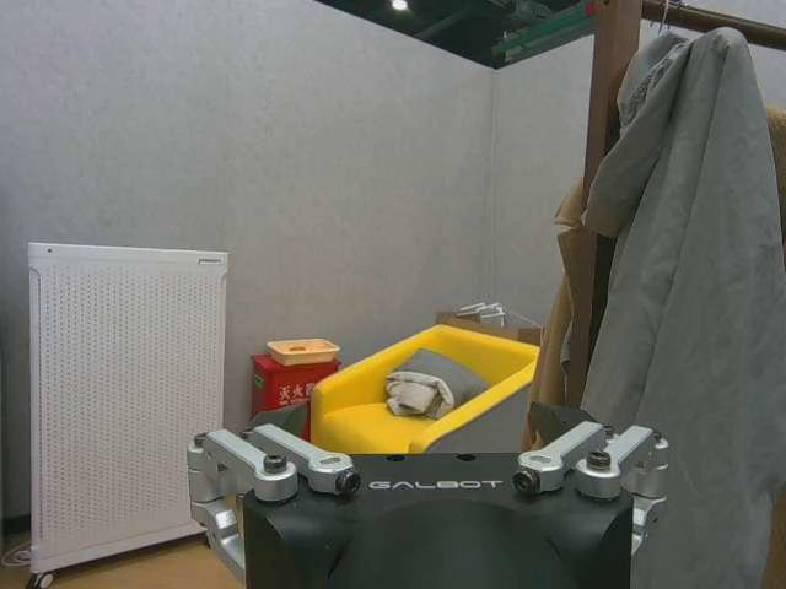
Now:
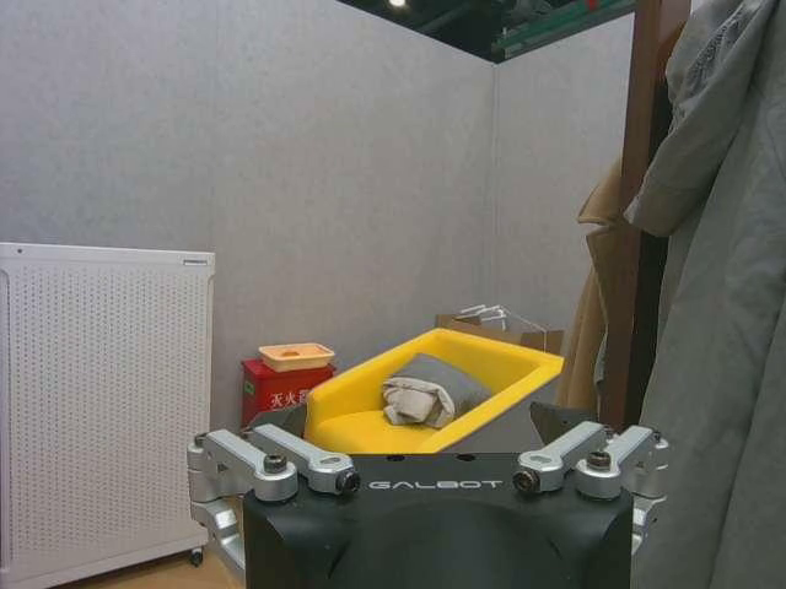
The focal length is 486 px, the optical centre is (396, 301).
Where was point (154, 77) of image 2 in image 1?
[169, 86]
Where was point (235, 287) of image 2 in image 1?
[245, 285]
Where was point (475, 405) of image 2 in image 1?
[473, 397]
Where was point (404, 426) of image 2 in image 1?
[406, 417]
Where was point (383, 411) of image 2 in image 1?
[386, 403]
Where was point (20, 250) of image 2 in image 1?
[49, 250]
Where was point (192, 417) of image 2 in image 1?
[206, 408]
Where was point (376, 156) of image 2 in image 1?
[379, 159]
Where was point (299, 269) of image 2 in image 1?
[305, 268]
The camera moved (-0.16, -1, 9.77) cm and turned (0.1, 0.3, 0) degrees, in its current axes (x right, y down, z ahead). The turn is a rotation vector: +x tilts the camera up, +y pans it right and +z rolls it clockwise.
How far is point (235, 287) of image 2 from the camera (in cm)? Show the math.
Match in image 1: (245, 285)
Lens distortion: small
With the camera's turn undone = (245, 285) rotated by (-0.1, -0.3, 0) degrees = (242, 286)
Parallax in x = 242 - 235 = 7 px, too small to triangulate
Depth ≈ 203.3 cm
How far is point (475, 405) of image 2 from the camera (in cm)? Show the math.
Match in image 1: (473, 397)
Lens distortion: small
With the camera's turn undone = (473, 397) rotated by (-0.1, -0.3, 0) degrees = (470, 398)
Parallax in y = 398 - 405 = -7 px, too small to triangulate
Depth ≈ 189.2 cm
